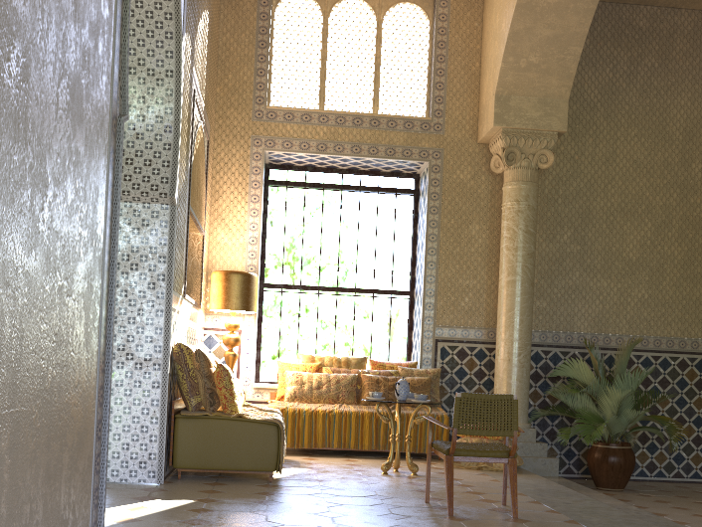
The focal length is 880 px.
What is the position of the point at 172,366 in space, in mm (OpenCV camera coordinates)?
(-2101, 1211, 10304)

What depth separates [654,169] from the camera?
15.7 m

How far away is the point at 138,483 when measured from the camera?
9545 mm

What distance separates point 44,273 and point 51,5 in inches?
52.8

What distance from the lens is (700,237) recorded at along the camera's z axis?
15621 millimetres

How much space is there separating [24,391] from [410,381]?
10.4m

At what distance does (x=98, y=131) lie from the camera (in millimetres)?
5817

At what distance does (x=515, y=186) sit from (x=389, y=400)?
15.5ft

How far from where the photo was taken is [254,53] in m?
15.3

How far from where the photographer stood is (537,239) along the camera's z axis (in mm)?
15378

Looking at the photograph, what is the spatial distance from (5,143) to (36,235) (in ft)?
2.08

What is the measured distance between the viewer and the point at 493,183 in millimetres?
15417

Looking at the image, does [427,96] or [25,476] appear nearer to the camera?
[25,476]

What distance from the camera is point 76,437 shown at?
17.6 feet

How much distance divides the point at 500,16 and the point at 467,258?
3892mm

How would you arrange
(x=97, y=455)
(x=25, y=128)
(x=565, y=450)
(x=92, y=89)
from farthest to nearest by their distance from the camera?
1. (x=565, y=450)
2. (x=97, y=455)
3. (x=92, y=89)
4. (x=25, y=128)

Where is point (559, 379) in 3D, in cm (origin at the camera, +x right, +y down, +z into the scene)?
(362, 201, 1513)

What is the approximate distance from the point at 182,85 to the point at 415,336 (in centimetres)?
698

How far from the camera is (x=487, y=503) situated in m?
9.24

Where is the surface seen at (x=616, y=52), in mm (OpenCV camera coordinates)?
(4654, -3666, 15868)

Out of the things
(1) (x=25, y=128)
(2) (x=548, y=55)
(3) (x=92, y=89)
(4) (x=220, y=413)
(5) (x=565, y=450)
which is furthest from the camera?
(5) (x=565, y=450)

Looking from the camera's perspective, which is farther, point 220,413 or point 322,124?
point 322,124

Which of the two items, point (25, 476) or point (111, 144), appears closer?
point (25, 476)
